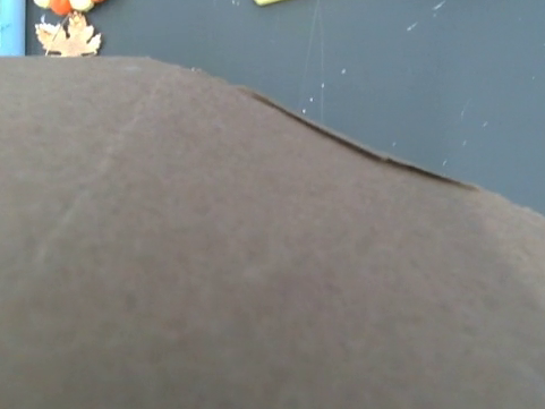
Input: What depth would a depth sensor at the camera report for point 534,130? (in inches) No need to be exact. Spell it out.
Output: Eleven inches.
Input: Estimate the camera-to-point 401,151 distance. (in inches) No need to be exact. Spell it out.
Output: Eleven inches.
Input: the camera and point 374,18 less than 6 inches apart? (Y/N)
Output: N.
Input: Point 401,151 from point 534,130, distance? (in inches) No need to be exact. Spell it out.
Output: Three inches.
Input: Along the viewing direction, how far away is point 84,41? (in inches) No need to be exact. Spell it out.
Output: Eleven inches.
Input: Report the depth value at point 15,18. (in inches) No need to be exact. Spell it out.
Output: Eleven inches.
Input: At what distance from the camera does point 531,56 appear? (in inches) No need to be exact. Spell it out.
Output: Eleven inches.
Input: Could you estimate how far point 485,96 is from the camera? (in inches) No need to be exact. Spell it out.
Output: Eleven inches.
